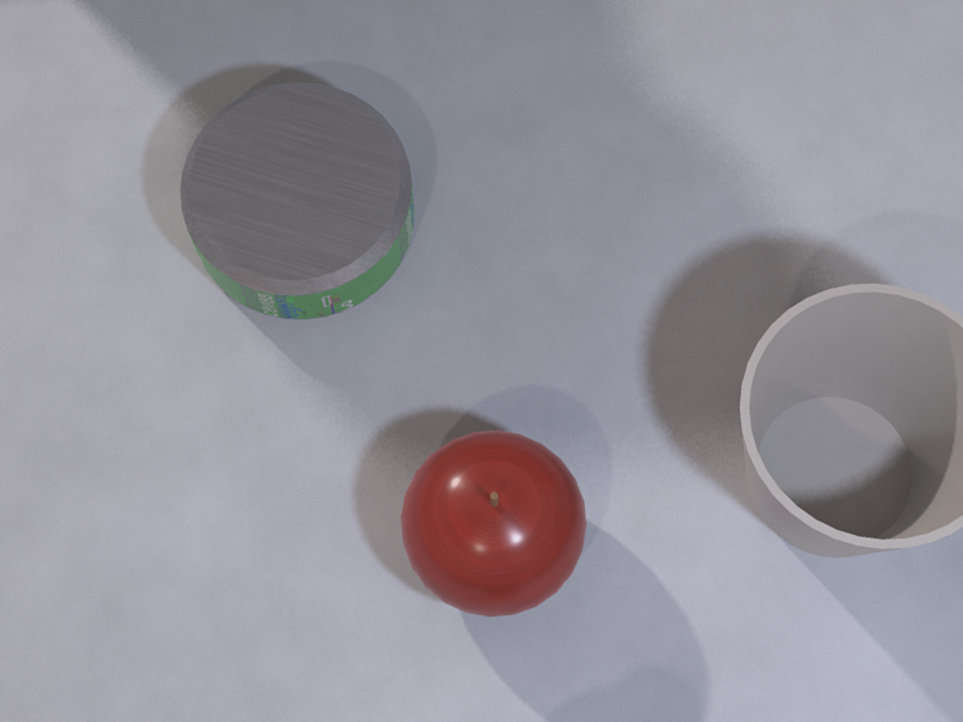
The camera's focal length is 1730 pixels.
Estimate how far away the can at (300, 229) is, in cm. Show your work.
Actual span ≈ 8.8 cm
Opposite edges: (282, 83), (312, 317)
Span in pixels = √((312 - 282)² + (317 - 83)²) = 236 px
Distance = focal length · actual span / span in pixels = 1730 · 8.8 / 236 = 64.5 cm
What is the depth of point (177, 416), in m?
0.64
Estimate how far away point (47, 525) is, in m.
0.63
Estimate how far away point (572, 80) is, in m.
0.68
